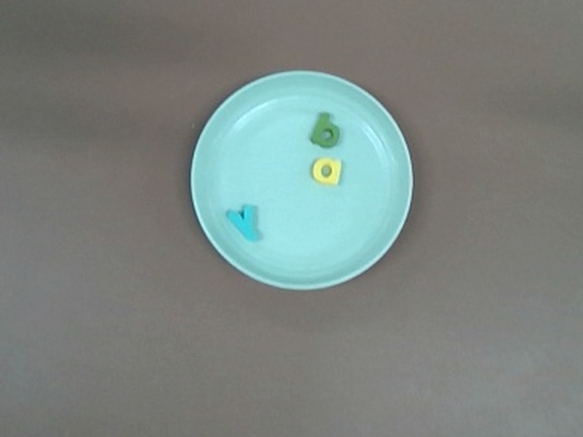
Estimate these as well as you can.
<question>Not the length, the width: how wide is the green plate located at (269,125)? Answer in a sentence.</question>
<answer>It measures about 20.1 centimeters.</answer>
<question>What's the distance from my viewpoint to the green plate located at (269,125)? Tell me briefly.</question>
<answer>55.5 centimeters from the camera.</answer>
